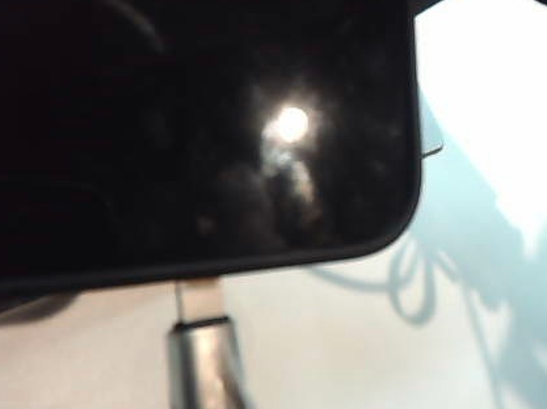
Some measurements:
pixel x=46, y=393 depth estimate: 15.3 cm
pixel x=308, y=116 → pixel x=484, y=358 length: 20.6 cm
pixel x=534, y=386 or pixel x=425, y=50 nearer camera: Pixel x=534, y=386
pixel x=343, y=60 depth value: 8.7 cm
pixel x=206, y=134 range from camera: 8.0 cm
